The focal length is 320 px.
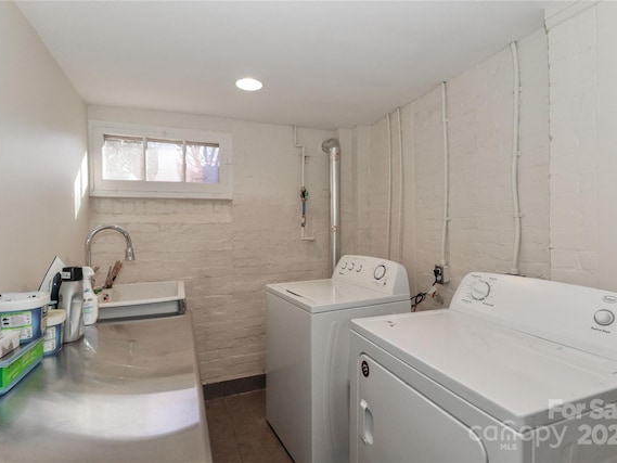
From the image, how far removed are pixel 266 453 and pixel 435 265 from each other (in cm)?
154

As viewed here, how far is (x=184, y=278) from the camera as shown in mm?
2457

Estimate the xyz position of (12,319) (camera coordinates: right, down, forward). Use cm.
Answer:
(-89, 27, 97)

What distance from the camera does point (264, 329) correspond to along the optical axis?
8.73ft

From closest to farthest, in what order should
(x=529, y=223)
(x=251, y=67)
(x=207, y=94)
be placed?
(x=529, y=223)
(x=251, y=67)
(x=207, y=94)

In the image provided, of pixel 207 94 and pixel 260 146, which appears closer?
pixel 207 94

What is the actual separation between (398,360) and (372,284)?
3.02 ft

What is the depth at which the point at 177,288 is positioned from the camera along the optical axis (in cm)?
217

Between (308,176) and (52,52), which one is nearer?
(52,52)

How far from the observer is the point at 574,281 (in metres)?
1.24

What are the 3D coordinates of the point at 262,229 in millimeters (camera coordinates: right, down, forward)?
(-380, -18, 2677)

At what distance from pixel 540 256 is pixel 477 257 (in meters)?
0.33

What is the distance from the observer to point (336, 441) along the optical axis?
1673mm

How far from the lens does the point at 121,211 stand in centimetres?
234

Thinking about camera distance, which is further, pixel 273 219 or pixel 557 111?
pixel 273 219

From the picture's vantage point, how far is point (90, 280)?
1513mm

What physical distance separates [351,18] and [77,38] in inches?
48.8

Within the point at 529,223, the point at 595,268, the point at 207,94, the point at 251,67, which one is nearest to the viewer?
the point at 595,268

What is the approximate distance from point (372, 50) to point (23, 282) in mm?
1821

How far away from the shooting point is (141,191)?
7.67 ft

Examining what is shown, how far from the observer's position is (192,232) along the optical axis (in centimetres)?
248

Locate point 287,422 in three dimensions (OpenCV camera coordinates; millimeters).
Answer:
(-120, 1131, 1883)

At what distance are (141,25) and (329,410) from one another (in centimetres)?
202
